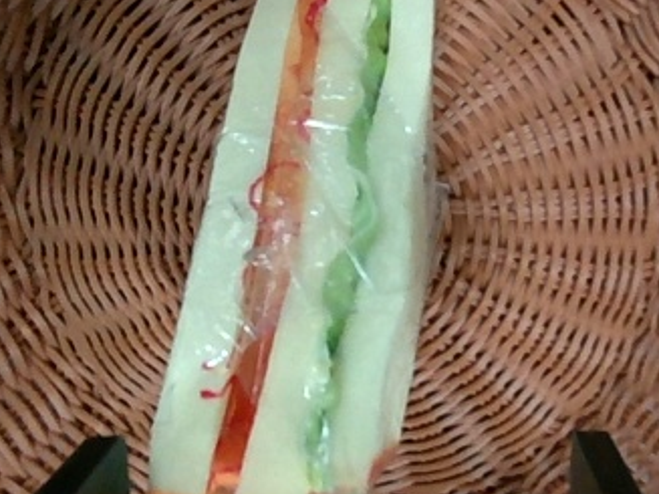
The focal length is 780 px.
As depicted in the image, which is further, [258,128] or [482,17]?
[482,17]

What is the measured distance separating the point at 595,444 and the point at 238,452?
6.7 cm

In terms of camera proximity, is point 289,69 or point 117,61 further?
point 117,61

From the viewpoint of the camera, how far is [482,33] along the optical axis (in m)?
0.237

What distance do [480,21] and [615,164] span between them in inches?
2.46

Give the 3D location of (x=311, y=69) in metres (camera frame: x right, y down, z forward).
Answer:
(-0.004, -0.041, 0.181)

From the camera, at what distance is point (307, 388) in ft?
0.514

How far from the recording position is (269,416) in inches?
6.12

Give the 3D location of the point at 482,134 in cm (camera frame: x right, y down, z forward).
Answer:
(4.9, -3.6, 24.4)

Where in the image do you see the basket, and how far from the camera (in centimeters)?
[655,107], 23.3 centimeters

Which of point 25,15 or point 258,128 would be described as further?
point 25,15

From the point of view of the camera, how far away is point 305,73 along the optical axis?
0.181 m

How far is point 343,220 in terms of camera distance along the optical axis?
6.62 inches

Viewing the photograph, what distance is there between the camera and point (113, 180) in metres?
0.273

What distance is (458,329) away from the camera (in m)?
0.264

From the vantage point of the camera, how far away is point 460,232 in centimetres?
25.5

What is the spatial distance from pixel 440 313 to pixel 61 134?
13.9 cm

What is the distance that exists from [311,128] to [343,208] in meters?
0.020
